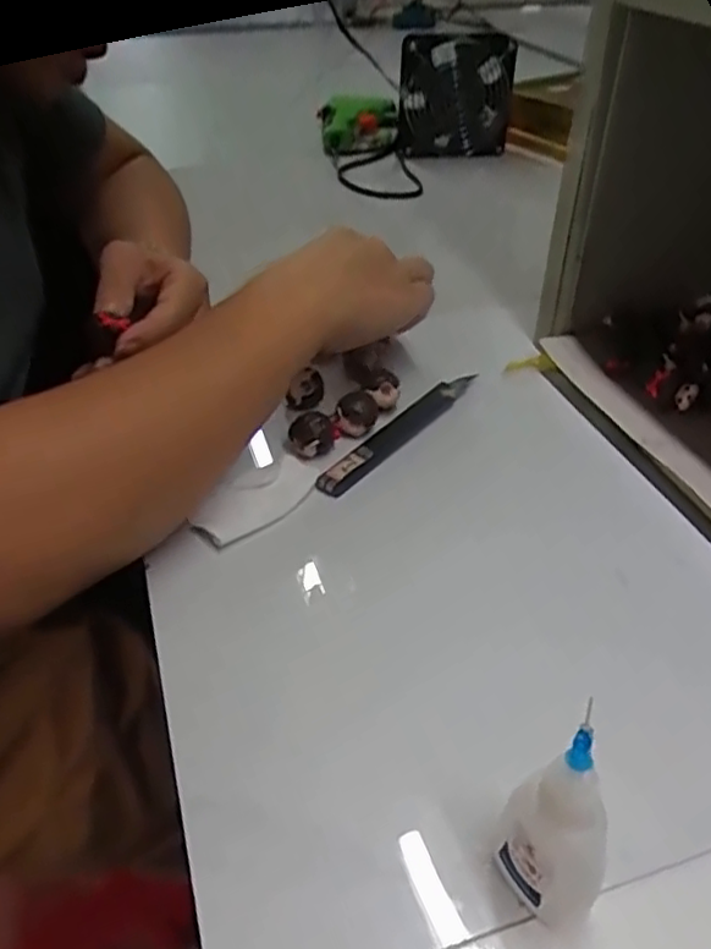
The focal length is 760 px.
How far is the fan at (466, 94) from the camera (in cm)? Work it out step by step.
Opposite edges: (458, 33), (458, 157)
Actual span: about 13.4 cm
Span in the image = 157 - 33 = 124 px
Depth = focal length * actual span / span in the image = 760 * 13.4 / 124 = 82.1 cm
